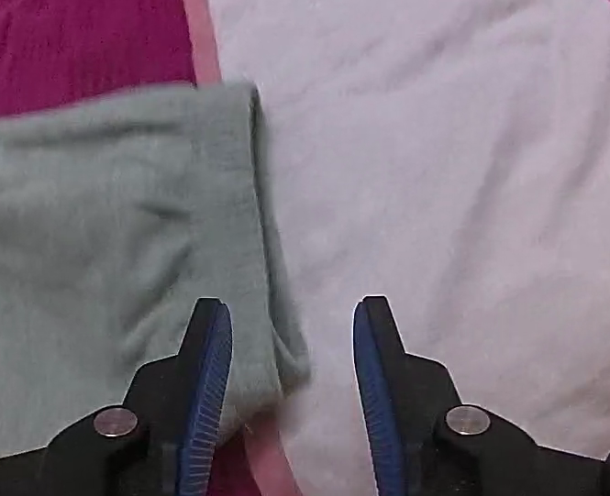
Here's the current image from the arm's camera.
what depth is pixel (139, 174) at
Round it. 21 cm
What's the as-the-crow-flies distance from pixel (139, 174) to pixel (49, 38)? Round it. 13 cm
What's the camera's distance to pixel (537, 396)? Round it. 18 cm
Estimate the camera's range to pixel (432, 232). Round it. 21 cm
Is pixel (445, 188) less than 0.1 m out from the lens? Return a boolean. false
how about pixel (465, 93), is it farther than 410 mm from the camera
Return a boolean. false
